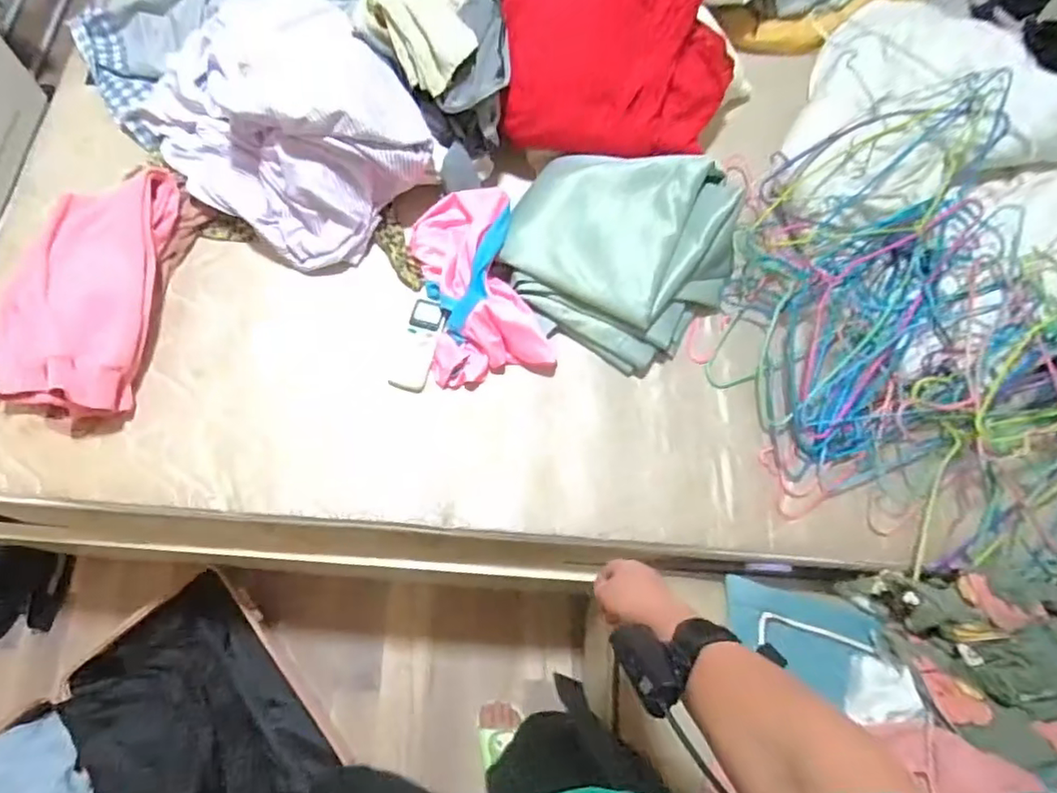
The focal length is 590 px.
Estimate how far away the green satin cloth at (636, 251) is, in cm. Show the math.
Endpoints: (499, 261), (733, 261)
Physical span ≈ 37.6 cm
Span in the image = 733 - 499 = 234 px
Depth = focal length * physical span / span in the image = 590 * 37.6 / 234 = 94.8 cm
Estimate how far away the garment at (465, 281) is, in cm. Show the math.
Endpoints: (446, 194), (479, 384)
Physical span ≈ 30.7 cm
Span in the image = sqrt((479 - 446)^2 + (384 - 194)^2) = 193 px
Depth = focal length * physical span / span in the image = 590 * 30.7 / 193 = 93.8 cm
